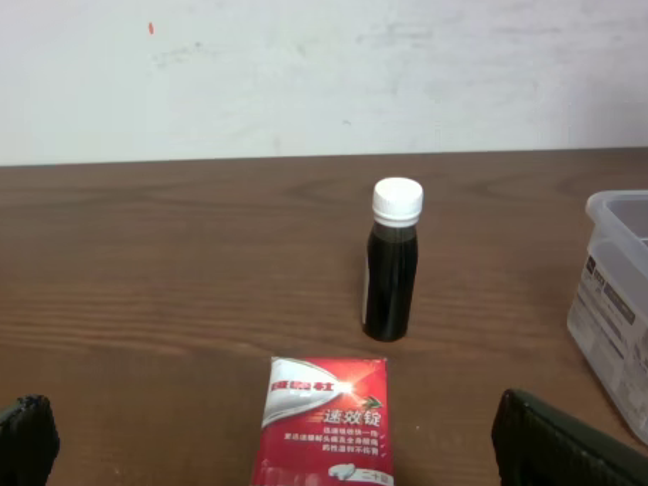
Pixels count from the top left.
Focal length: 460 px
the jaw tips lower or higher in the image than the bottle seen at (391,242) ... Lower.
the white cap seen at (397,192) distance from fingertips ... 8.2 inches.
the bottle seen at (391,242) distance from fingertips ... 8.4 inches.
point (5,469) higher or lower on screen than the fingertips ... Lower.
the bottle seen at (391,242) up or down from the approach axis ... Down.
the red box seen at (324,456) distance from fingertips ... 4.7 inches.
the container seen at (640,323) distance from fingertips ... 9.4 inches.
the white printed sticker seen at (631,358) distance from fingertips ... 9.7 inches.
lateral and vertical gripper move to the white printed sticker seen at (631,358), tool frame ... Right by 7.7 inches, down by 3.3 inches.
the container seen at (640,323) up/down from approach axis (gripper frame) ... Down by 2.5 inches.
